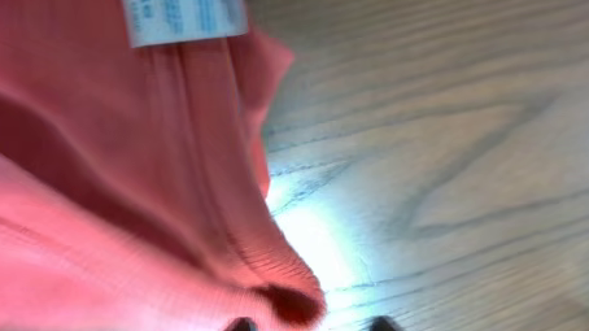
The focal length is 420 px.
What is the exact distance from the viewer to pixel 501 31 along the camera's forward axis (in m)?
0.20

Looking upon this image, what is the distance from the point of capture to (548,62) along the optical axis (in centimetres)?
20.9

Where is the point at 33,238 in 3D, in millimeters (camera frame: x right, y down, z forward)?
(-104, 29, 170)

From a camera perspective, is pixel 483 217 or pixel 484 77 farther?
pixel 483 217

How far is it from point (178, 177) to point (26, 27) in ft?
0.25

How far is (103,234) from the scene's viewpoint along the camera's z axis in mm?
177

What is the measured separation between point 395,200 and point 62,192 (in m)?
0.15

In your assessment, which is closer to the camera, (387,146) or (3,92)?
(3,92)

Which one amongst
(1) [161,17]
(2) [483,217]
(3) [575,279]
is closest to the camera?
(1) [161,17]

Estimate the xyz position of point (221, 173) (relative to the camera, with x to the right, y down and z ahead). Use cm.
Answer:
(-3.1, 0.3, 17.9)

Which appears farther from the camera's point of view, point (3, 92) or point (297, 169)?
point (297, 169)

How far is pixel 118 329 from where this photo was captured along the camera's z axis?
0.21m

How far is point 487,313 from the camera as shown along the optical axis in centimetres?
25.3

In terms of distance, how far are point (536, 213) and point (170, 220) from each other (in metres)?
0.20

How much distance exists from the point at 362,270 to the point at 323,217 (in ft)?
0.13

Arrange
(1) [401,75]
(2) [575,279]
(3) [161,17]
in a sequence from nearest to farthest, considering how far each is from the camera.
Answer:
(3) [161,17], (1) [401,75], (2) [575,279]

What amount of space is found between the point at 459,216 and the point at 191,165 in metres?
0.14

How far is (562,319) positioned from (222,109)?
0.26 meters

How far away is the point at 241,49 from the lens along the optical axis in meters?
0.18

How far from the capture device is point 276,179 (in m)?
0.20

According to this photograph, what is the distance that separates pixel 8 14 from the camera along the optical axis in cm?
15.5

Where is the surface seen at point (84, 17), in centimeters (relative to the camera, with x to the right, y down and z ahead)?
(-7.7, -5.4, 16.0)

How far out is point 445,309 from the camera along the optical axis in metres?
0.24
